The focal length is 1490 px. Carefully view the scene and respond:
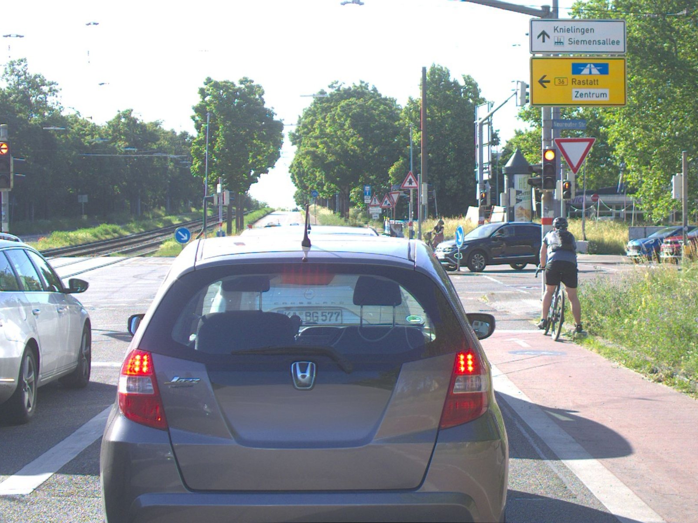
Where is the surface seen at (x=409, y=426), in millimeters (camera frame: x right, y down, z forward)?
(233, 633, 5772)

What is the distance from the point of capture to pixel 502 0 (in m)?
29.4

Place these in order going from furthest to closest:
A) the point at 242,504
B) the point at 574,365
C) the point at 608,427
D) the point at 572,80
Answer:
the point at 572,80 → the point at 574,365 → the point at 608,427 → the point at 242,504

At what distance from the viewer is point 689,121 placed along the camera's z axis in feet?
250

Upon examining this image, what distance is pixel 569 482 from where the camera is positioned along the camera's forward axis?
9.42 m

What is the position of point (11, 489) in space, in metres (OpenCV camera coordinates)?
(-1.97, 1.33, 8.79)

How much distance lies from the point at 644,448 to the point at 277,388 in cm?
568

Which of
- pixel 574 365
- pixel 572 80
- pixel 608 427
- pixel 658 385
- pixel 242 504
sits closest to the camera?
pixel 242 504

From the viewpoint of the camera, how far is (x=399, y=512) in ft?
18.8

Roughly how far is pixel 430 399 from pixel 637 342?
42.0 feet

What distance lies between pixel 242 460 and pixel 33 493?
130 inches

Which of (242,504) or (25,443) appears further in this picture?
(25,443)

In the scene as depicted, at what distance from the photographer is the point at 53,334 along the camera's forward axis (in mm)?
12415

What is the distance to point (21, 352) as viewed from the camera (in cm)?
1139

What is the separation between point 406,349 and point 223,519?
177 centimetres

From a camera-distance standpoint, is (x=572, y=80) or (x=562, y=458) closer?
(x=562, y=458)

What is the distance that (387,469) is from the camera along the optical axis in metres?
5.74

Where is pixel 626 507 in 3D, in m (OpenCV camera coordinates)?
(1.57, 1.38, 8.43)

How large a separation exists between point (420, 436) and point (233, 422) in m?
0.72

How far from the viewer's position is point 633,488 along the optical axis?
910 centimetres

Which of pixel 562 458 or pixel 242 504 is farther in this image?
pixel 562 458

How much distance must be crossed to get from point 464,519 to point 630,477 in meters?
3.92

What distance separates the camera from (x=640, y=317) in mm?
19064
